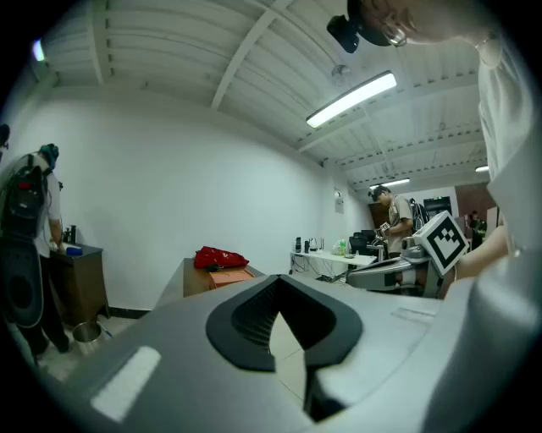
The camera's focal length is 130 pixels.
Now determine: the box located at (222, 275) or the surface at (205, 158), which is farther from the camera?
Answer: the surface at (205, 158)
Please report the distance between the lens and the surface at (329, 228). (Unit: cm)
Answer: 255.0 cm
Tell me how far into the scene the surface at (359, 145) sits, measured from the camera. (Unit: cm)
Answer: 220.1 cm
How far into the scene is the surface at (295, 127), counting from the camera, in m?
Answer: 1.956 m
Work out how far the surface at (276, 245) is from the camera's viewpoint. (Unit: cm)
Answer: 186.0 cm
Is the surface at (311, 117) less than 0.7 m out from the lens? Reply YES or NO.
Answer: NO
